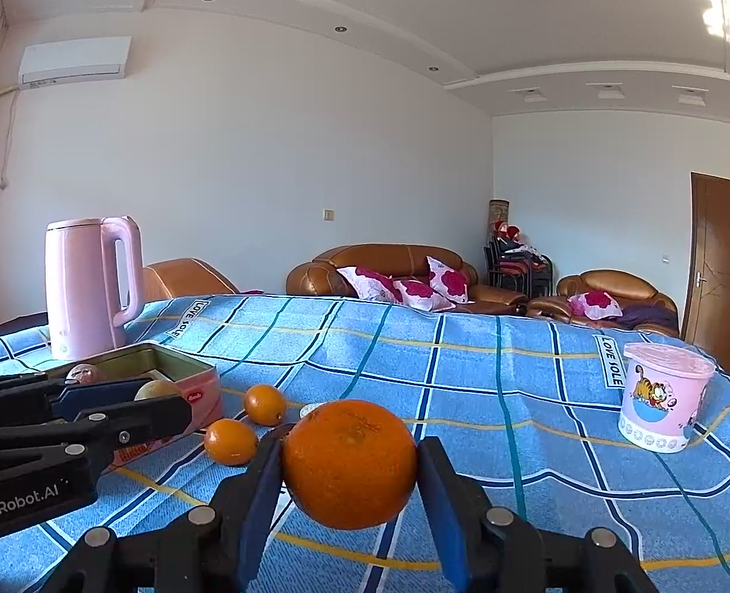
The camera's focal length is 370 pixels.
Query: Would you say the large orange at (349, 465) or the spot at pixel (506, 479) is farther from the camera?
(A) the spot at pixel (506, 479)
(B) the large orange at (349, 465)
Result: (A) the spot at pixel (506, 479)
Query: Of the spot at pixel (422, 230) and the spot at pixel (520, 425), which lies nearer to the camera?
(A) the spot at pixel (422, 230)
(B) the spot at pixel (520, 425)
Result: (B) the spot at pixel (520, 425)
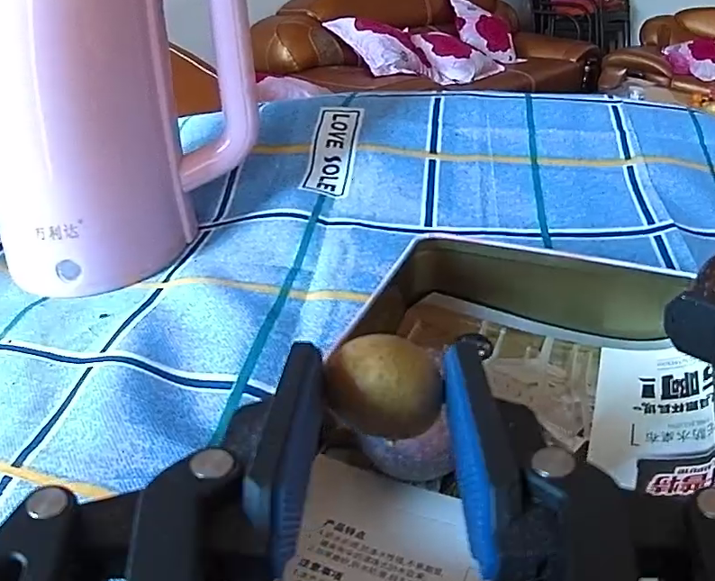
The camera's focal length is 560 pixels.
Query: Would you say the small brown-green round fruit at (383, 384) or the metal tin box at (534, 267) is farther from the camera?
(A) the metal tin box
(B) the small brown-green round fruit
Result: (A) the metal tin box
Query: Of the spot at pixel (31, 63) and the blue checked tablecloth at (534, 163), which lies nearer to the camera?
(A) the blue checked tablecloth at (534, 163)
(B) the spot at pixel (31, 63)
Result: (B) the spot at pixel (31, 63)
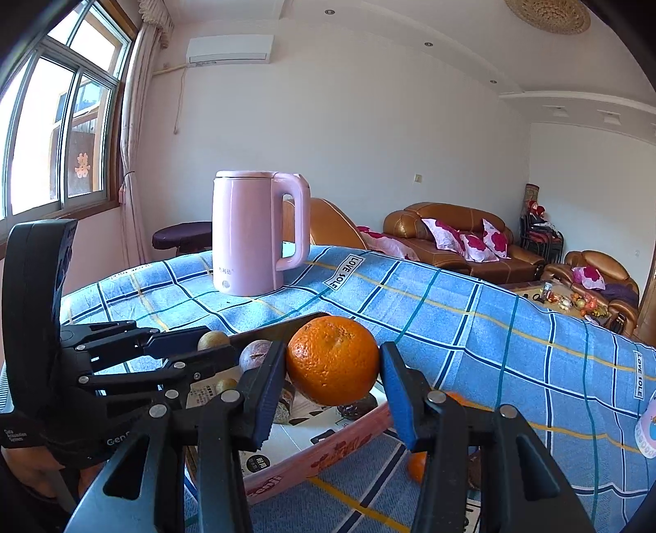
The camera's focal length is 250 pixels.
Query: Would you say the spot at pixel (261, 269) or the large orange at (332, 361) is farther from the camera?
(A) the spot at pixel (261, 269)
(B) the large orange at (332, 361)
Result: (A) the spot at pixel (261, 269)
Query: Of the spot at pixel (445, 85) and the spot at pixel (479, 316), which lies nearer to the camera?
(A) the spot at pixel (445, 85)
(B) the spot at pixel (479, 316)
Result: (B) the spot at pixel (479, 316)
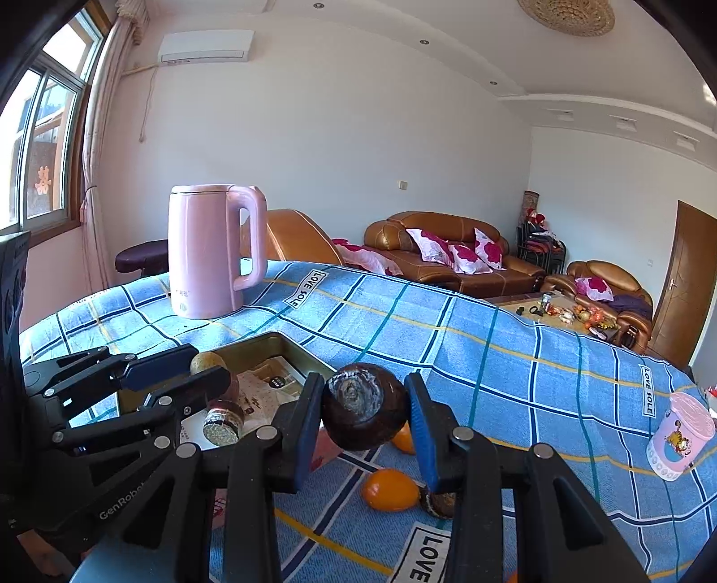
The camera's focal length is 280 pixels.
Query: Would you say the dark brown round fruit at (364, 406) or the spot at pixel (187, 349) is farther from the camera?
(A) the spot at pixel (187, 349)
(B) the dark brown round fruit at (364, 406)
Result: (A) the spot at pixel (187, 349)
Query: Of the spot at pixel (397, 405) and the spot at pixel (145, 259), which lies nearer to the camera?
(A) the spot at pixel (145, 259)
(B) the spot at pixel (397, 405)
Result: (B) the spot at pixel (397, 405)
